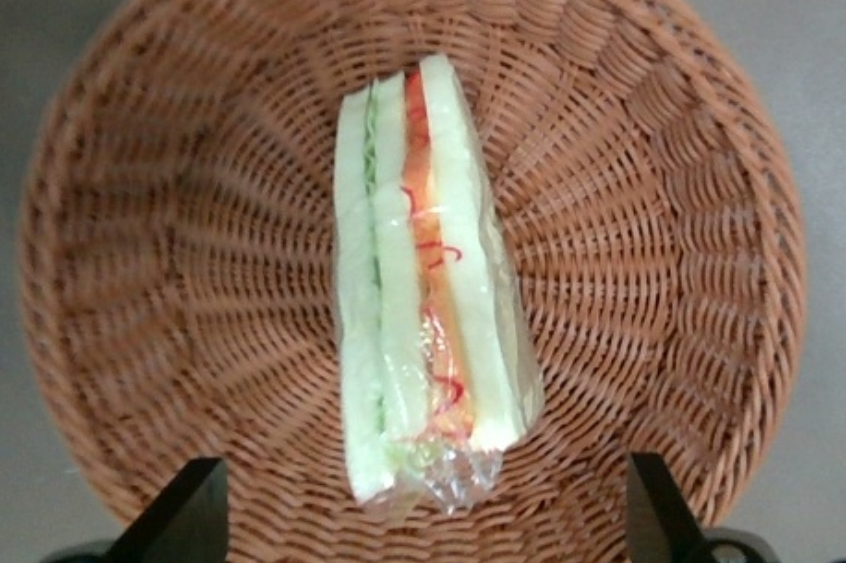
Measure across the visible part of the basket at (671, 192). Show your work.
Physical span ~ 28.9 cm
Edges: (21, 254), (804, 254)
Apparent span = 804 - 21 = 783 px
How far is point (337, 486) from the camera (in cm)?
32.3
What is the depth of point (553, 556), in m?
0.298
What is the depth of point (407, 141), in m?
0.251
